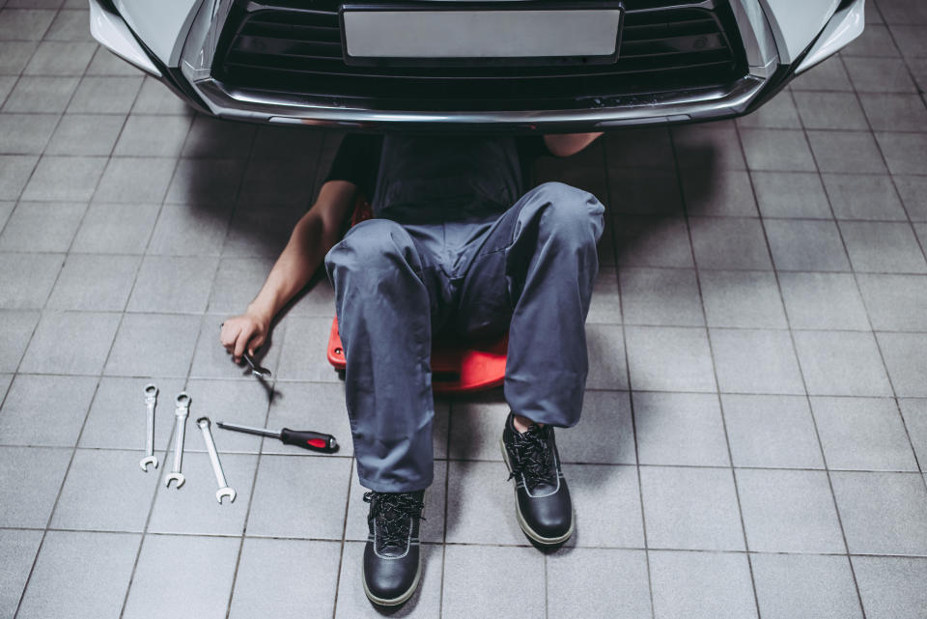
Is the gap between the camera and the open-end wrench at pixel (179,439) smaller than 1.6 m? Format: JSON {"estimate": false}
Depth estimate for the screwdriver, please. Report lengths in meters. Roughly is fine. Format: JSON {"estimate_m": 2.0}
Report the depth value at the gray work trousers. Report lengths in meters. Roughly is fine. Format: JSON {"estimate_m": 1.9}
What's the depth of the black work boot at pixel (538,483) in this frame? Report lengths in meters. Roughly is fine. Format: JSON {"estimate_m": 1.9}
Which has the larger depth value, the blank license plate or the surface at (645,406)? Format: JSON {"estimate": "surface at (645,406)"}
How far from the camera would you say the surface at (143,429) is? Report lengths in meters. Roughly is fine. Format: JSON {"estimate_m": 2.0}
How much extra distance from the camera does the surface at (759,165) have compared with the surface at (534,101)? Report lengths in meters. Roughly is fine. Format: JSON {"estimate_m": 0.6}
Let me check the distance from the blank license plate at pixel (482,33) to the gray work trousers at pixel (470,304). Report lengths in meters. Roughly is fine. Format: JSON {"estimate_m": 0.5}
